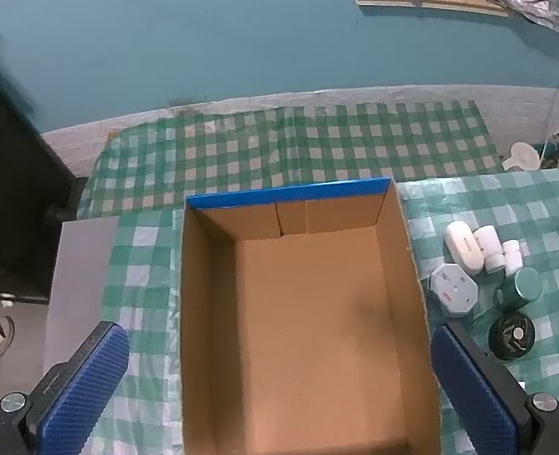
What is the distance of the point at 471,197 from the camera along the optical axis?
0.48 meters

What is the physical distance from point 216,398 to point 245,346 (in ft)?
0.24

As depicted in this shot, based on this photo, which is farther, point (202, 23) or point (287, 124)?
point (287, 124)

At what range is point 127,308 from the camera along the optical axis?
449mm

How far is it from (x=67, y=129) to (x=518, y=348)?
127.7cm

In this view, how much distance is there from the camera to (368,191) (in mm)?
390

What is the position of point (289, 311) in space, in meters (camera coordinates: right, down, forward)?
(0.013, 0.100, 0.432)

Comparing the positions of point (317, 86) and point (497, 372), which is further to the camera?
point (317, 86)

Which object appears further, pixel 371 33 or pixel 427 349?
pixel 371 33

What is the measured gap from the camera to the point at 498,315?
40.2cm

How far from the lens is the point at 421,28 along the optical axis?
0.78 metres

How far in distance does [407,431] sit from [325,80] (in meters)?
0.87

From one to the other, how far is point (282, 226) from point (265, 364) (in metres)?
0.17

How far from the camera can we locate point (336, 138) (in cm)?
95.6

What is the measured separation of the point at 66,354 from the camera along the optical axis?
422 millimetres

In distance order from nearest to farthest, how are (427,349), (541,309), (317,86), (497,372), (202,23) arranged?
(497,372) < (427,349) < (541,309) < (202,23) < (317,86)

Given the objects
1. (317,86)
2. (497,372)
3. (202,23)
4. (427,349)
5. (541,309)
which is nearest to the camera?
(497,372)

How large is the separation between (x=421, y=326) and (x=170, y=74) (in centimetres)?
87.4

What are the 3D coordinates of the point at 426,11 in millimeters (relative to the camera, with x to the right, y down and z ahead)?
(359, -520, 727)

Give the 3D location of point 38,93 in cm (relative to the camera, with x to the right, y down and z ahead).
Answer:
(-72.4, -39.5, 87.5)

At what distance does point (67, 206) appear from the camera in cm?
117.8

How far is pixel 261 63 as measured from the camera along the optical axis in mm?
884

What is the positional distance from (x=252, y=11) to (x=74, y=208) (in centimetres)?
91.8
